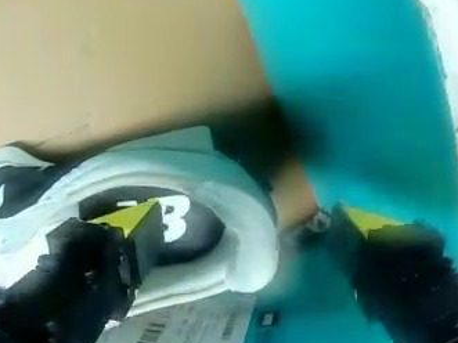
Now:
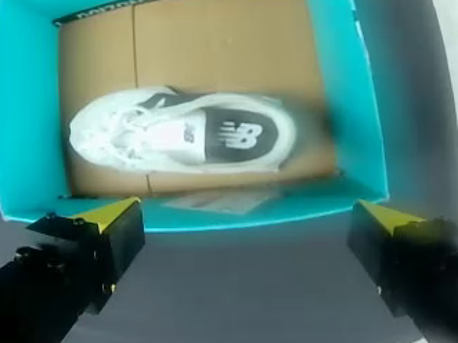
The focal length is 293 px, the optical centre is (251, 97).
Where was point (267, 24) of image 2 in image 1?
out of view
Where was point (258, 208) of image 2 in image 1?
out of view
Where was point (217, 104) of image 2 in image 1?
[89, 188]
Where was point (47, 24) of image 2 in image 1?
out of view
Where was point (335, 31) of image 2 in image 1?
out of view
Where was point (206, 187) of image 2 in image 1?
hidden
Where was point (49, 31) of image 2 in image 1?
out of view
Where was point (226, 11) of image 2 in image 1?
out of view
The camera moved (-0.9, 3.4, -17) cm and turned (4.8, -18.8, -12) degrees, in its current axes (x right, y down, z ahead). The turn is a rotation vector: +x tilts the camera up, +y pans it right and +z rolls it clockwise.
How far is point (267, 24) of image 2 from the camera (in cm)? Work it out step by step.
In image 1: out of view, so can't triangulate
Estimated depth ≈ 39.0 cm
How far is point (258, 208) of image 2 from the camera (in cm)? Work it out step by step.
In image 1: out of view, so can't triangulate
Estimated depth ≈ 26.1 cm
